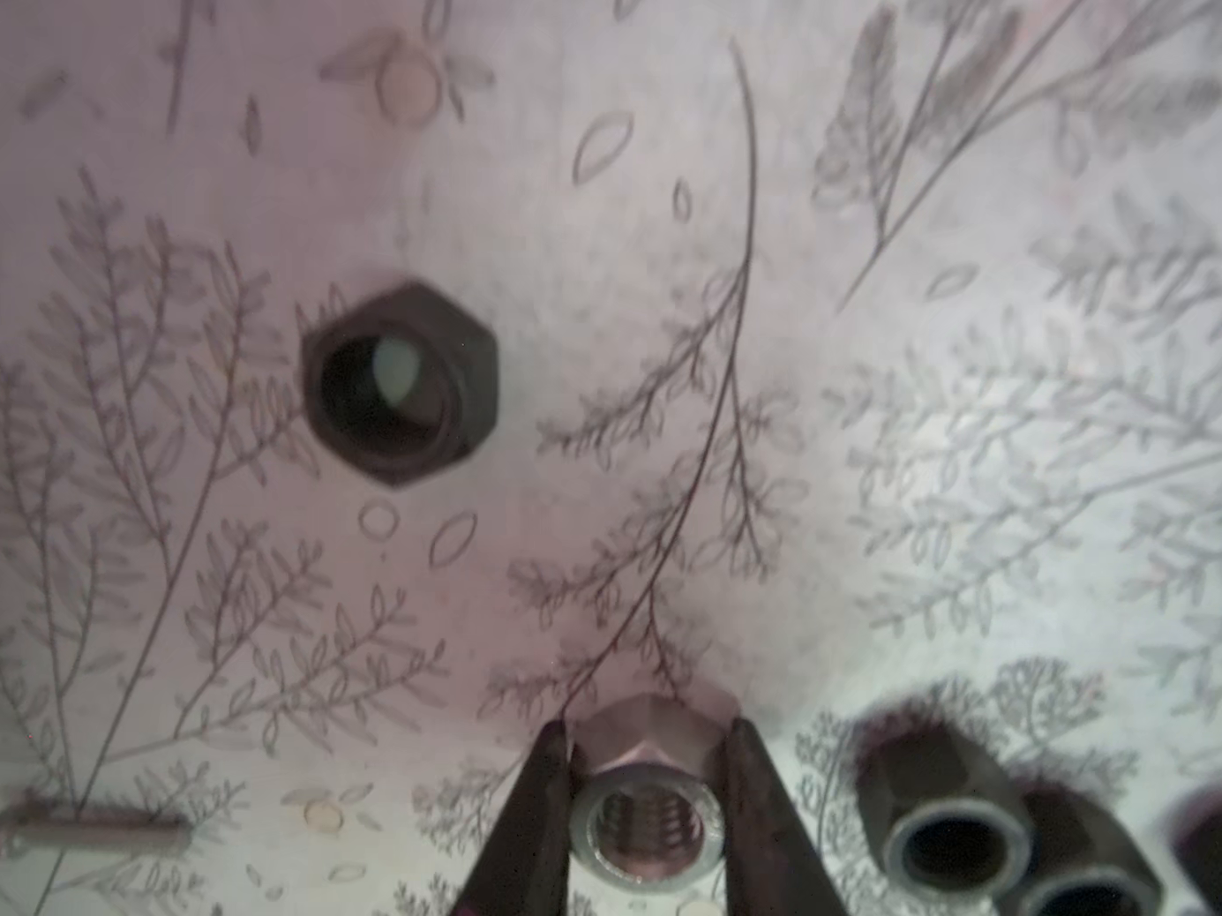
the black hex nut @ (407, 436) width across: 2.4 centimetres
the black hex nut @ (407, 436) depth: 7.4 centimetres
